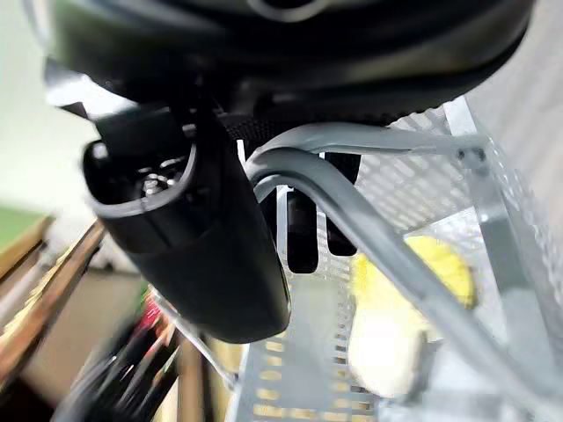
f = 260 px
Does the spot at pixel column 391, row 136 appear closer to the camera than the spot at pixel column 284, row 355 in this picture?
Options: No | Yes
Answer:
Yes
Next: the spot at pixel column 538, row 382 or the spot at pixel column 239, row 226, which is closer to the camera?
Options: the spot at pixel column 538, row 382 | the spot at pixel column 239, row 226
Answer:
the spot at pixel column 239, row 226
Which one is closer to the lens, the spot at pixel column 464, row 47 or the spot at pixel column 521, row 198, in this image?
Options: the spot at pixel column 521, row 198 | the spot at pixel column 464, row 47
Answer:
the spot at pixel column 464, row 47
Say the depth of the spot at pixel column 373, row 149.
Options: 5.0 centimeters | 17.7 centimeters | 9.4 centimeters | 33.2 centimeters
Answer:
9.4 centimeters
